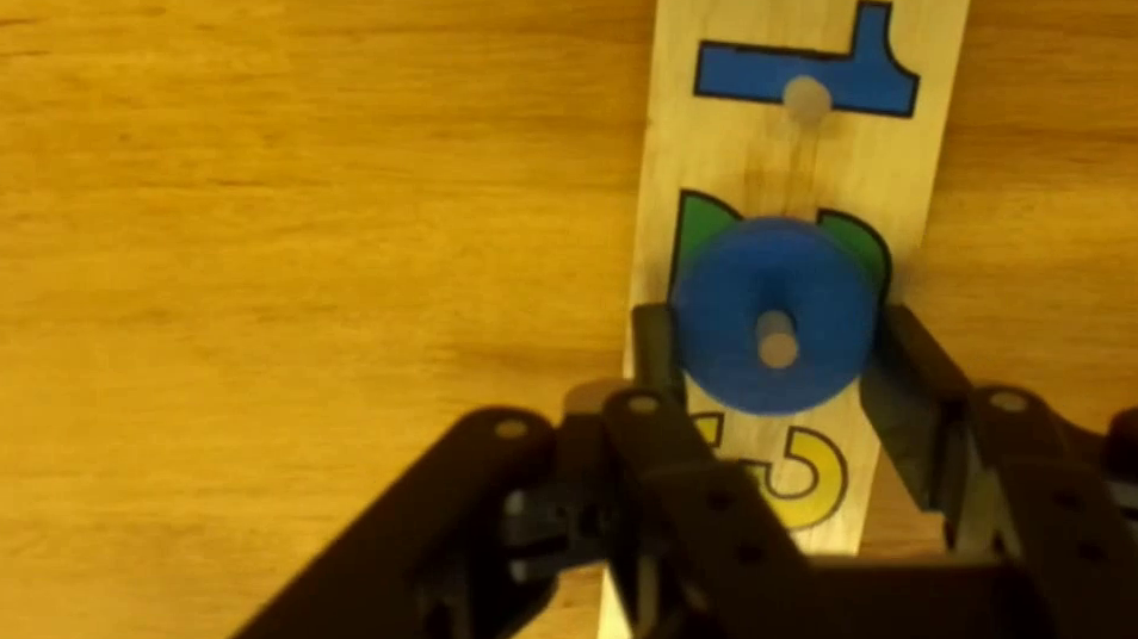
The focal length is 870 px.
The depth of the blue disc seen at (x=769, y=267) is 15.9cm.
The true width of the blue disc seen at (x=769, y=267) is 3.7cm.
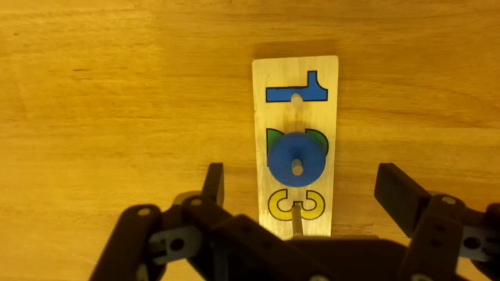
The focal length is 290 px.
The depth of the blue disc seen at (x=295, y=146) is 18.8cm.
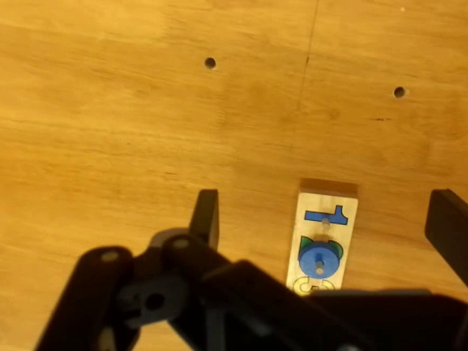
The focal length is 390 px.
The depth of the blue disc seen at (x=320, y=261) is 36.5cm.
